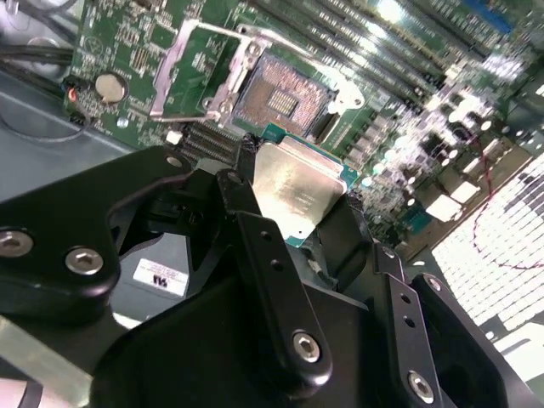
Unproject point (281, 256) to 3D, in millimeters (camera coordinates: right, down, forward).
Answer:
(3, 13, 84)

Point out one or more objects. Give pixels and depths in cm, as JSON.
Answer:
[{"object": "cpu cover", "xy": [191, 72], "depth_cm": 23.5}]

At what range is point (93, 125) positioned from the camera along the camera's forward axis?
0.259 metres

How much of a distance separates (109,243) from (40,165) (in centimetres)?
18.4

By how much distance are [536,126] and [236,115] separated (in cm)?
21.4

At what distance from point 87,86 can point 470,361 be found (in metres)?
0.270

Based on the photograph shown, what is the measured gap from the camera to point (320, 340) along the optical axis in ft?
0.217

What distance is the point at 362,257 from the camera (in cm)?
12.2

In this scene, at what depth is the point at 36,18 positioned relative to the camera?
0.232 meters

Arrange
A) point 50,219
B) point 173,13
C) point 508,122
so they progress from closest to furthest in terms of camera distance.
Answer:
point 50,219, point 173,13, point 508,122

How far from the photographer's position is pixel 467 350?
0.298 ft

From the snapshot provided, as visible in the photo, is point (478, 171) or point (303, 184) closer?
point (303, 184)

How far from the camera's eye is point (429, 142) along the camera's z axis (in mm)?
261

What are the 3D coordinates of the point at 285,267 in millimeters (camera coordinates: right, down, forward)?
(3, 16, 81)

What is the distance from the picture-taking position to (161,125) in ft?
0.847

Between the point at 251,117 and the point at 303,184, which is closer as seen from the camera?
the point at 303,184

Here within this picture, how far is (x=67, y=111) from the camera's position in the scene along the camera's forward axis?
0.252 metres

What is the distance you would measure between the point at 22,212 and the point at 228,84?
185mm
